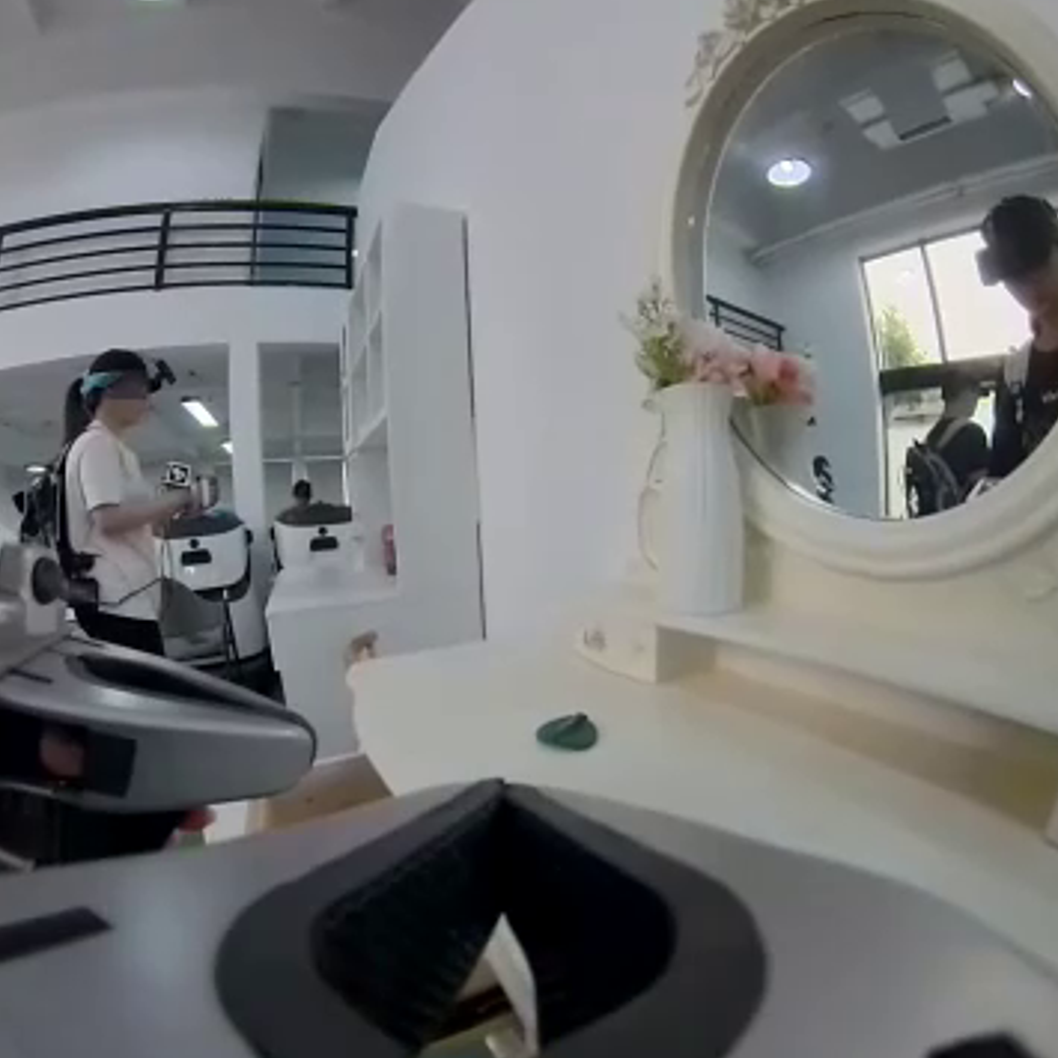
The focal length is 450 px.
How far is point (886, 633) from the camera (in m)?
0.337
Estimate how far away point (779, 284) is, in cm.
41.8
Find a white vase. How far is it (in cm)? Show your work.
Pixel: (698, 517)
Endpoints: (663, 497), (740, 497)
Span in the image = 740 - 663 = 77 px
True span ≈ 8.0 cm
Depth = focal length · true span / span in the image = 450 · 8.0 / 77 = 46.8 cm
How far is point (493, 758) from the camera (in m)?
0.371
